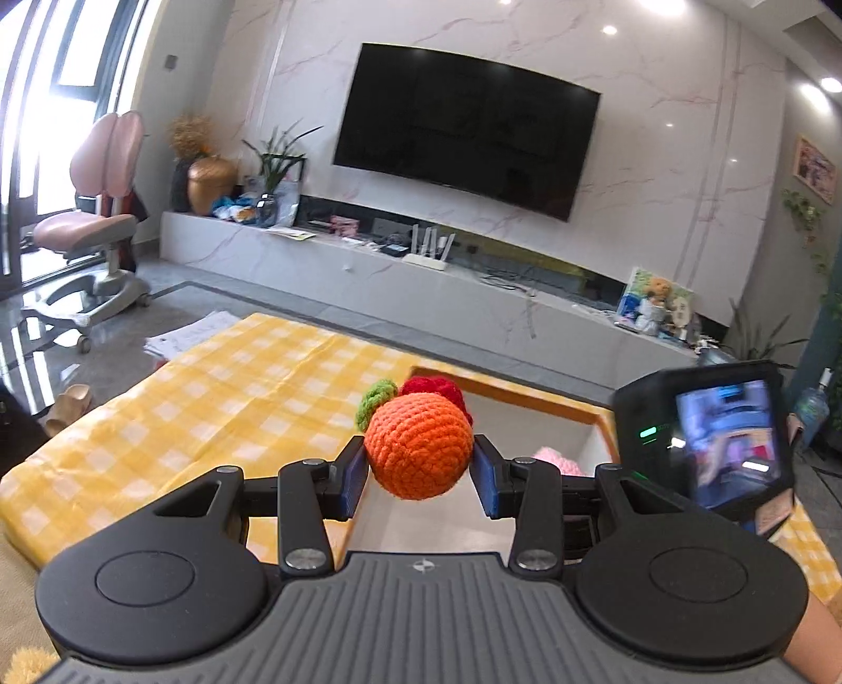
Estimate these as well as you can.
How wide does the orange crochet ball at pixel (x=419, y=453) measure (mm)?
35 millimeters wide.
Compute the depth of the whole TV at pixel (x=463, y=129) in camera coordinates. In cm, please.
Its depth is about 156.1 centimeters.
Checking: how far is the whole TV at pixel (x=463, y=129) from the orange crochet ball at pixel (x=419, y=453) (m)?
Best guess: 1.782 meters.
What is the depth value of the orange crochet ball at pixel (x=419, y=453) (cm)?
About 11.9 centimeters from the camera.
